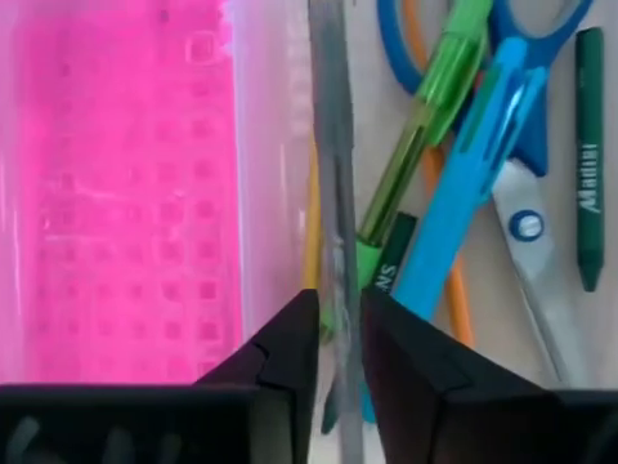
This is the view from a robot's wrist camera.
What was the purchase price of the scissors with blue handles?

The price of the scissors cannot be determined from the photo.

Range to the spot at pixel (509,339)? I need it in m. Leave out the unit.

0.147

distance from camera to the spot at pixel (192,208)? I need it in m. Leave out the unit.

0.174

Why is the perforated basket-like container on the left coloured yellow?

It is pink, not yellow.

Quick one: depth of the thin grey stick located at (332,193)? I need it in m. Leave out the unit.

0.153

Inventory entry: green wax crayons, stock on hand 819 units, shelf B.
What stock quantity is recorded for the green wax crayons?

819 units.

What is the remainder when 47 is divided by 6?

The remainder is 5.

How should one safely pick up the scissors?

By the handles, with the blades closed.

